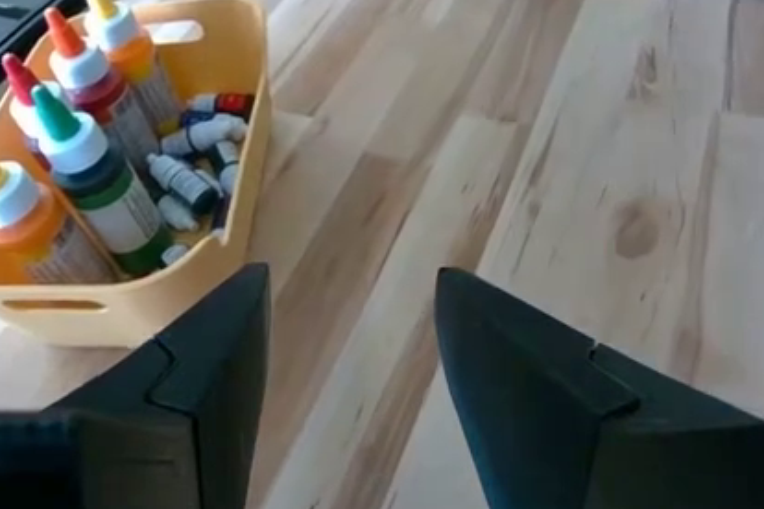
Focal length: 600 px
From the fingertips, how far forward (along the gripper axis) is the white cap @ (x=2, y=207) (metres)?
0.143 metres
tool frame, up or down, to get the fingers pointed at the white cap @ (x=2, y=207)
down
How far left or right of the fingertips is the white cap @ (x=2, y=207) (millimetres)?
143 millimetres to the left
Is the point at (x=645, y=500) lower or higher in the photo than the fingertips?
lower
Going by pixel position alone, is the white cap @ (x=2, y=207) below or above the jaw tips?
above
